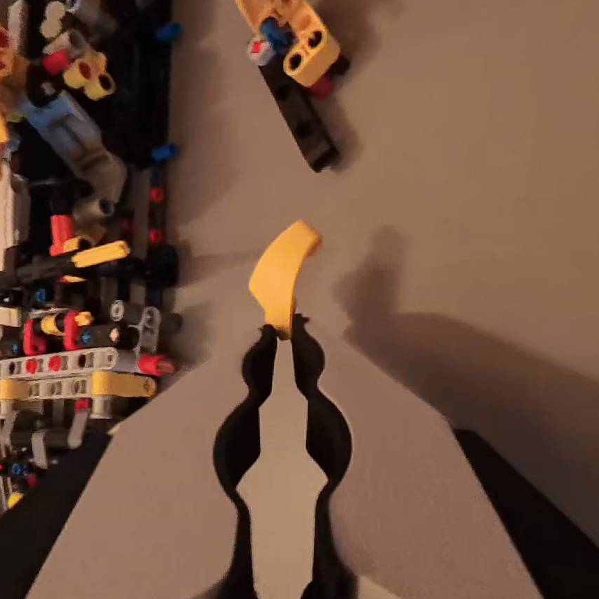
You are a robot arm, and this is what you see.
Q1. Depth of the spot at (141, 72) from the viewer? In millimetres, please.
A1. About 223 mm.

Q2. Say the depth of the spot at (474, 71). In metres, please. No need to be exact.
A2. About 0.16 m.

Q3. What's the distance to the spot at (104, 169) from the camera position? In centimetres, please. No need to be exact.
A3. About 22 cm.

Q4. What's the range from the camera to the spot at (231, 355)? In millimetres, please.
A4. About 115 mm.

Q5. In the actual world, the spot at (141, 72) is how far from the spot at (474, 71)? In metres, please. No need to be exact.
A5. About 0.13 m.

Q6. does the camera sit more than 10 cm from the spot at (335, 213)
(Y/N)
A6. Y.

